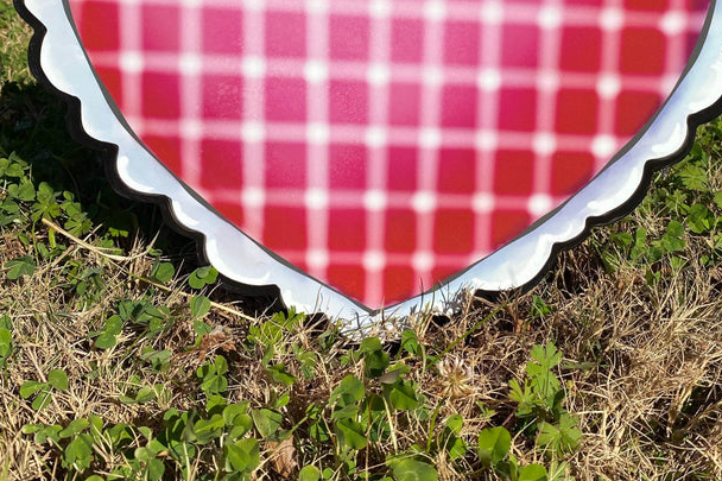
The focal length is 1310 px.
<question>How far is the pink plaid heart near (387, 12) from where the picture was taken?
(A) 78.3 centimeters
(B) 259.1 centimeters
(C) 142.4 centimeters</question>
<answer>A</answer>
